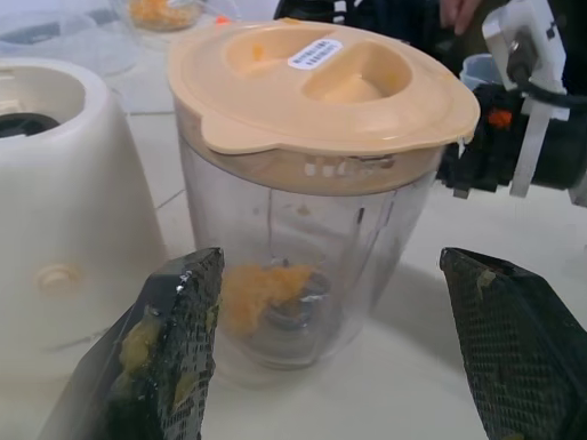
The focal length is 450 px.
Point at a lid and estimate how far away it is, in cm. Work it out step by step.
Pixel: (312, 88)
Opposite edges: (171, 86), (468, 90)
Size in the image = √((468 - 171)² + (90 - 86)²) = 297 px
Actual size ≈ 12.2 cm
Distance = focal length × actual size / size in the image = 450 × 12.2 / 297 = 18.5 cm
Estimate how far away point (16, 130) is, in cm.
22.7
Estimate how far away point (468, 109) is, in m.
0.179
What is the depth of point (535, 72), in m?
0.223
